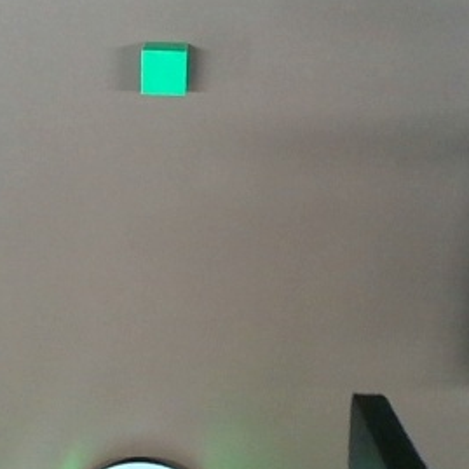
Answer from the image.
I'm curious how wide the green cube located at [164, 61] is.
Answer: 3 cm
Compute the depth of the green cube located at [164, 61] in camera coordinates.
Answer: 51 cm
